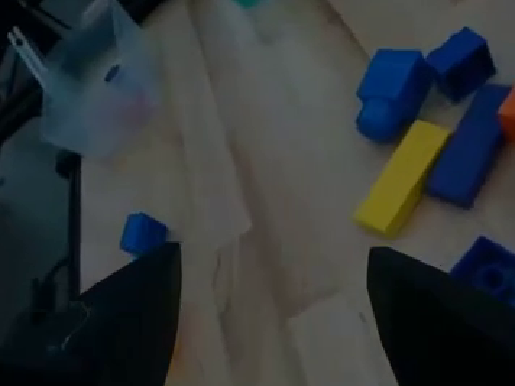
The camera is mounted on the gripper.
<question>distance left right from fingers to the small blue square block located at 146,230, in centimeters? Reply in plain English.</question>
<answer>The side offset from the fingertips to the small blue square block located at 146,230 works out to 8.5 cm to the left.</answer>
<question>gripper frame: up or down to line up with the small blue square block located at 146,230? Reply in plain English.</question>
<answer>To aim directly at the small blue square block located at 146,230, the end effector must shift, in its own frame, down.</answer>
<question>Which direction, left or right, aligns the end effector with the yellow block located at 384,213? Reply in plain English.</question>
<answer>With respect to the fingers, the yellow block located at 384,213 is located on the right.</answer>
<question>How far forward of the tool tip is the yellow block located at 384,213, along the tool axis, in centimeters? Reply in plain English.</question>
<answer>Looking down the gripper's axis, the fingertips are behind the yellow block located at 384,213 by 16.4 cm.</answer>
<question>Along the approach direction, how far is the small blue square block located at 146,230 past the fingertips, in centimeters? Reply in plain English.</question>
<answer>Projected onto the approach axis, the distance from the fingertips to the small blue square block located at 146,230 comes to 25.8 cm.</answer>
